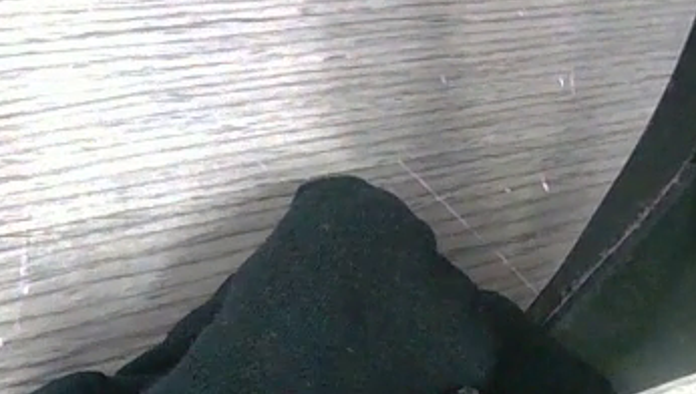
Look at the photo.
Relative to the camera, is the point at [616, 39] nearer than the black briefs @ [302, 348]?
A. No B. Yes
A

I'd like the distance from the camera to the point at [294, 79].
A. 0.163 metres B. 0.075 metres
A

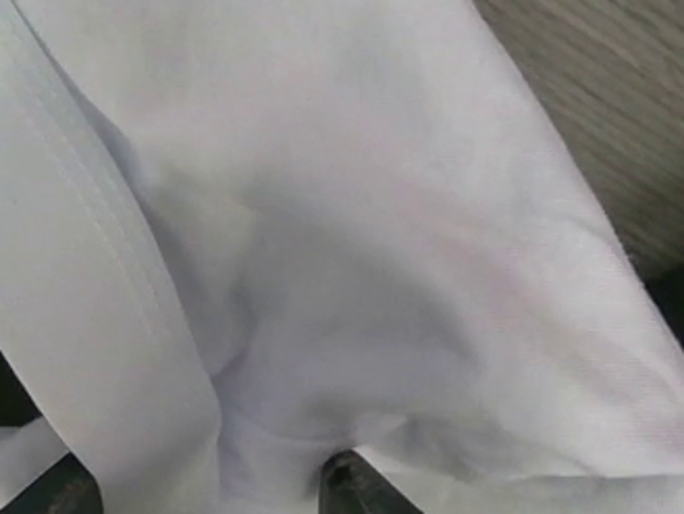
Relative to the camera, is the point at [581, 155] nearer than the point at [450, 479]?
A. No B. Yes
A

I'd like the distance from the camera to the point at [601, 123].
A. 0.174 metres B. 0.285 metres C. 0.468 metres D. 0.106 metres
A

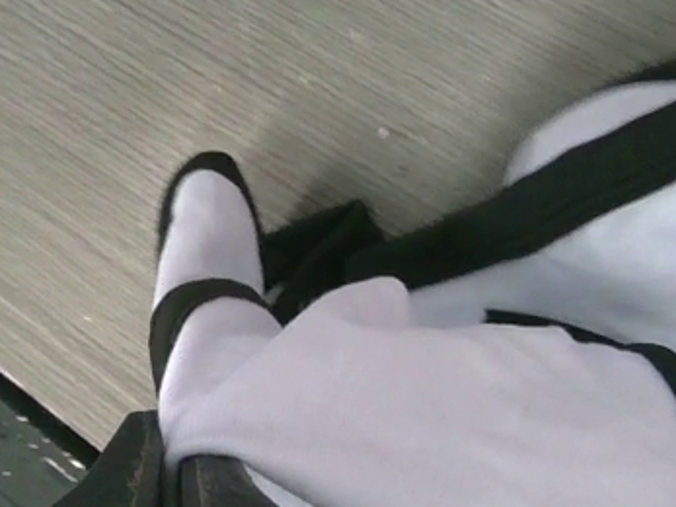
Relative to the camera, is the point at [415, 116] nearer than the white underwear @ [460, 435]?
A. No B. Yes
A

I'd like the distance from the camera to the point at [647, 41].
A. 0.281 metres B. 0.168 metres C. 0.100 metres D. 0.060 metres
A

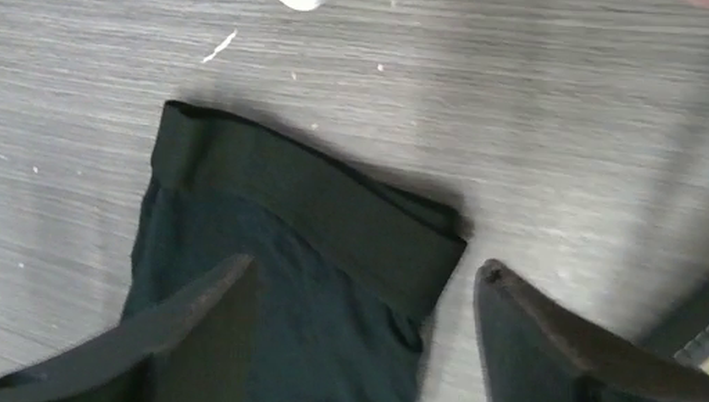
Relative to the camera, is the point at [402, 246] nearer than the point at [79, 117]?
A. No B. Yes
B

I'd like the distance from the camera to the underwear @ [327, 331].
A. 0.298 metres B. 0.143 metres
A

